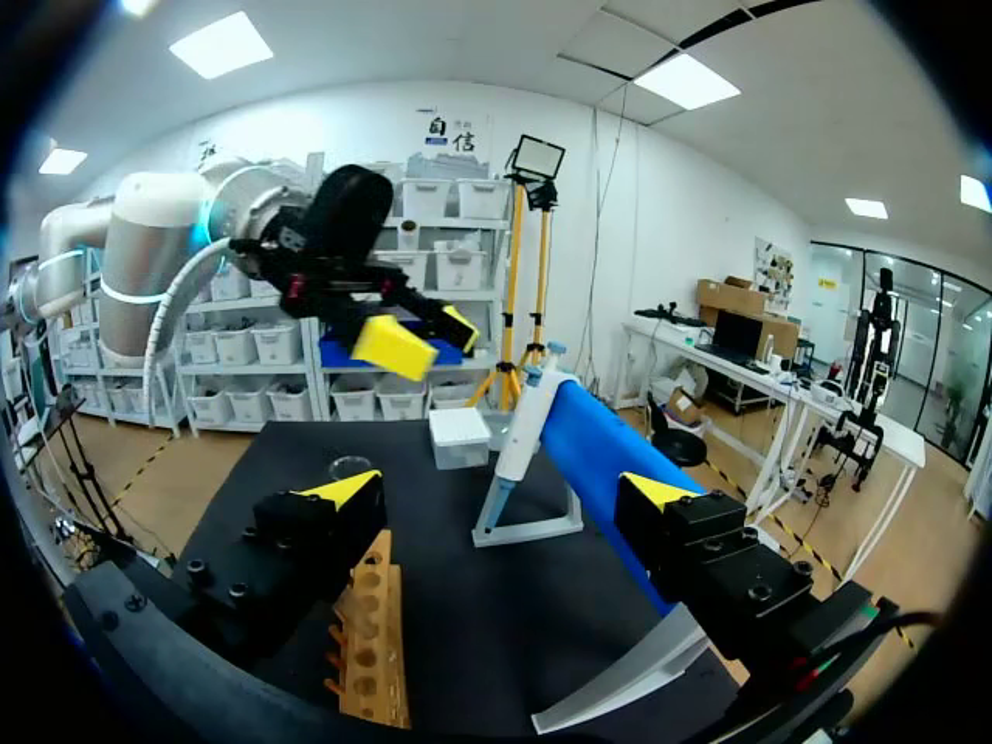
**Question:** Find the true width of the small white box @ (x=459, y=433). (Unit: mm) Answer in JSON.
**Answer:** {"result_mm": 105}

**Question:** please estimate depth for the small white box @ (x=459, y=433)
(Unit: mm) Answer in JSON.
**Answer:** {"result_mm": 597}

